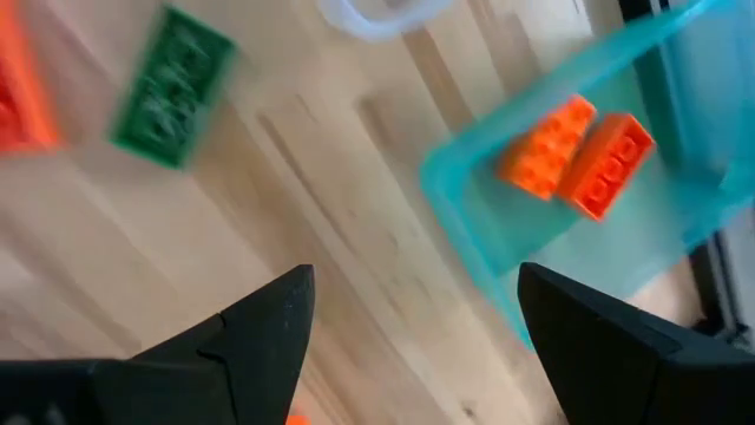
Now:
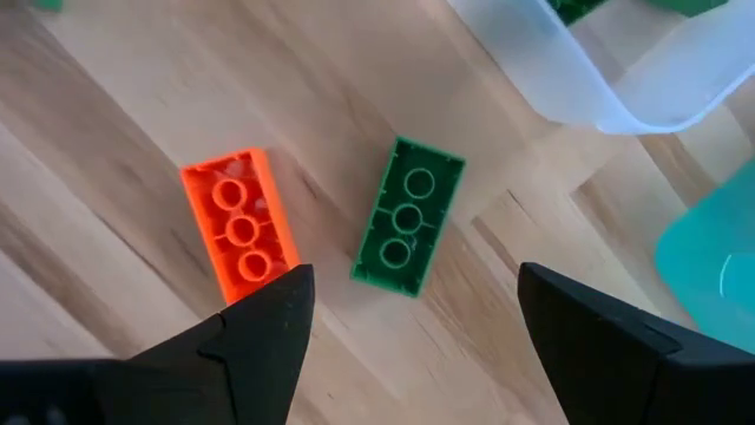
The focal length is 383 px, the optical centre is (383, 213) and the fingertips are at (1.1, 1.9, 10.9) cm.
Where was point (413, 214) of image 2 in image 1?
[182, 90]
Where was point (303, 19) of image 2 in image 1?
out of view
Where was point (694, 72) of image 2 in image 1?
out of view
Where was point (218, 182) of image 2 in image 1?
out of view
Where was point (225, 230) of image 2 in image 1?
out of view
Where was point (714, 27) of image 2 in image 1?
out of view
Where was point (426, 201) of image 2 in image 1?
[201, 82]
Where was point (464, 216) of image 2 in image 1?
[249, 110]
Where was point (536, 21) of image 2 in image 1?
out of view
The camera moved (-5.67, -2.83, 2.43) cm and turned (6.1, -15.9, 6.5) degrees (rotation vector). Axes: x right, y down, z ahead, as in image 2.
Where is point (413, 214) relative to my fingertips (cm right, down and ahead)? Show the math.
Match in image 1: (182, 90)
Lens distortion: small
With the camera's turn undone = (182, 90) rotated by (-6.1, 15.9, -6.5) degrees = (297, 158)
Shift in x = 297 − 413 = -116 px
Pixels from centre = 297 − 383 = -86 px
Depth = (focal length × move right − pixels from centre × move ahead) / shift = (383 × (-5.67) − (-86) × 2.43) / (-116) = (-2171.61 − (-208.98)) / (-116) = -1962.63 / (-116) = 16.9 cm
Right of the camera = (x − centre x) × depth / focal length = (413 − 383) × 16.9 / 383 = 1.3 cm
Down from the camera = (y − centre y) × depth / focal length = (214 − 213) × 16.9 / 383 = 0.0 cm
From the fingertips = (right, down, depth) − fingertips = (1.3, 0.0, 16.9) − (1.1, 1.9, 10.9) = (0.2, -1.9, 6.0) cm
Would the fingertips close on that exact spot? no
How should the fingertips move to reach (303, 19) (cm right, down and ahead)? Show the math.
Match in image 1: out of view, so can't triangulate
Estimated depth ≈ 17.2 cm
Right of the camera = (x − centre x) × depth / focal length = (303 − 383) × 17.2 / 383 = -3.6 cm
Down from the camera = (y − centre y) × depth / focal length = (19 − 213) × 17.2 / 383 = -8.7 cm
From the fingertips = (right, down, depth) − fingertips = (-3.6, -8.7, 17.2) − (1.1, 1.9, 10.9) = (-4.7, -10.6, 6.3) cm
Would the fingertips close on that exact spot? no
